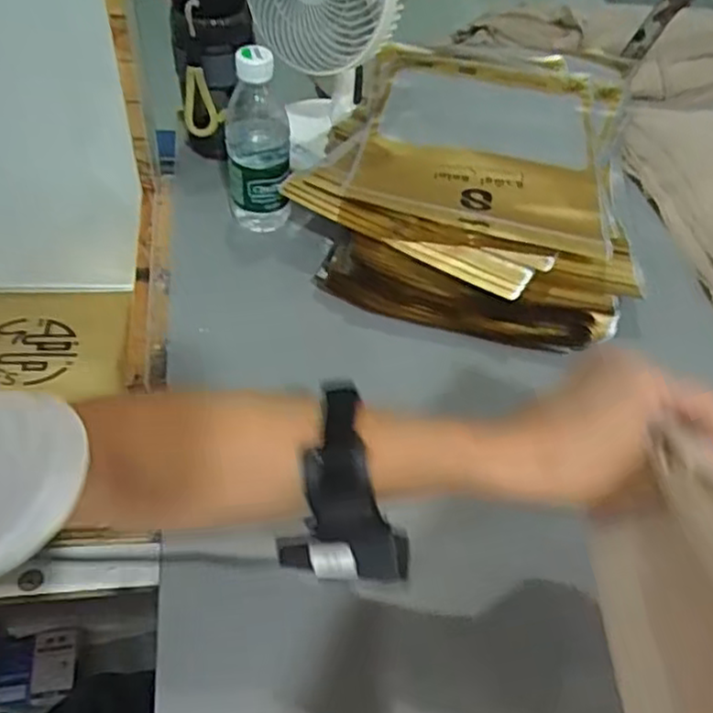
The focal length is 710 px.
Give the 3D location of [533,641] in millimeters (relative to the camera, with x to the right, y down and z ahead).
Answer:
(118, 189, 474)

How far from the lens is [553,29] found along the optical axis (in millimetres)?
1118

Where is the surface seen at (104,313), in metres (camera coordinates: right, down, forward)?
(-0.323, -0.054, 0.911)

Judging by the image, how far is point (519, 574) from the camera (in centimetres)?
50.1

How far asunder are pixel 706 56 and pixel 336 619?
1.179 meters

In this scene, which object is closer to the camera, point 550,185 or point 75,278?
point 550,185

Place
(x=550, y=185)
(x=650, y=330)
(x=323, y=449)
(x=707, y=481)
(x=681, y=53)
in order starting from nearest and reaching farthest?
1. (x=707, y=481)
2. (x=323, y=449)
3. (x=650, y=330)
4. (x=550, y=185)
5. (x=681, y=53)

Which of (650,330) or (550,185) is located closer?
(650,330)

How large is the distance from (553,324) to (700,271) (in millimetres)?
204

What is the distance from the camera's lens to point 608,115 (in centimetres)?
82.4

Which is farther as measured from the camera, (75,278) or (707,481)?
(75,278)

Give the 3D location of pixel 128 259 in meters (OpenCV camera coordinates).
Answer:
(-0.276, -0.117, 0.864)

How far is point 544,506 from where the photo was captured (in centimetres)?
37.7

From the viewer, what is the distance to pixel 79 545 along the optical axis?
86.4cm

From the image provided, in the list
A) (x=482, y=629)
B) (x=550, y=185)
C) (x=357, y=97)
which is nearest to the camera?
(x=482, y=629)

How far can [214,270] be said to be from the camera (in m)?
0.693

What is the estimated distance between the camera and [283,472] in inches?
15.04

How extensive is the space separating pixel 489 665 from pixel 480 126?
0.628 meters

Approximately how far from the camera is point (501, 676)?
0.461 meters

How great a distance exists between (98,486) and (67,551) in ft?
1.804

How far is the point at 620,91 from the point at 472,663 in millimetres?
675

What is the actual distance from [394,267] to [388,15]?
8.91 inches

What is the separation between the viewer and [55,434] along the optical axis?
335 millimetres
